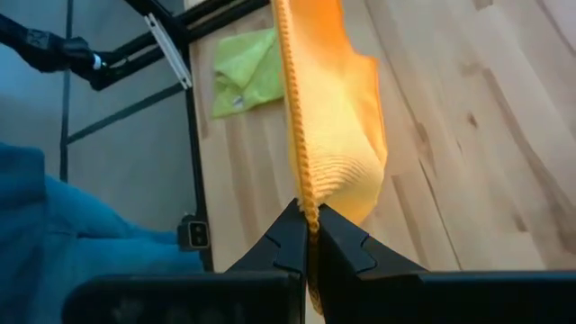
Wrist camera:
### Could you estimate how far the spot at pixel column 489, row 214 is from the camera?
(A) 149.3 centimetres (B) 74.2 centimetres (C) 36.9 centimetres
C

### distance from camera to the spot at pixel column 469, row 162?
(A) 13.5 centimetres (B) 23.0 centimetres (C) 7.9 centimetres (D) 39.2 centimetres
D

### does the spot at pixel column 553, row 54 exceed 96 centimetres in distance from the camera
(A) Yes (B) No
B

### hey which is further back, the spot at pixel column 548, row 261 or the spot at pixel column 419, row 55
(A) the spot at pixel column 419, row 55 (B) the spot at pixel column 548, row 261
A

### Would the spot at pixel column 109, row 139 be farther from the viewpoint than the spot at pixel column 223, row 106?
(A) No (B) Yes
B

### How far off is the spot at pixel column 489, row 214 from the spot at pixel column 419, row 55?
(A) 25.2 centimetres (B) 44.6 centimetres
A

